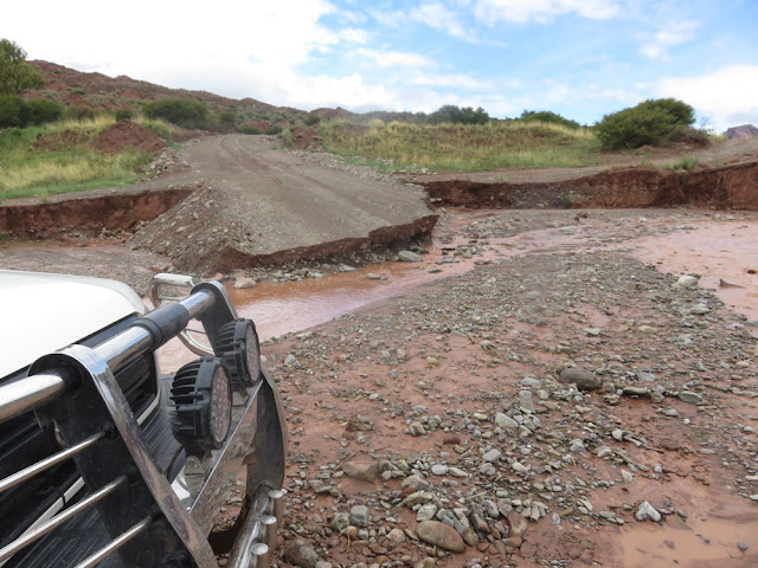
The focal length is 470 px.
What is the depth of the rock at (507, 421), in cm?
327.9
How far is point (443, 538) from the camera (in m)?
2.303
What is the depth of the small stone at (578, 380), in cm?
385.1
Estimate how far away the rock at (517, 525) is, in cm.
239.6
